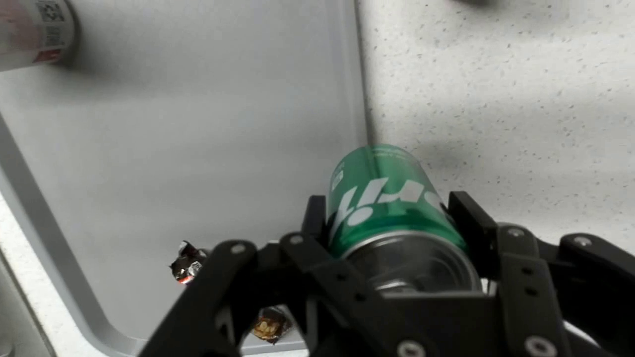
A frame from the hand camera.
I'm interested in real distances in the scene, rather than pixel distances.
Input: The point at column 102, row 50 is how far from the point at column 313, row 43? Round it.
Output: Somewhere around 15 cm.
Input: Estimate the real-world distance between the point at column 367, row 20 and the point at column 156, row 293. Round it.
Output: My estimate is 31 cm.
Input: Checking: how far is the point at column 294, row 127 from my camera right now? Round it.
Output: 29 cm or so.
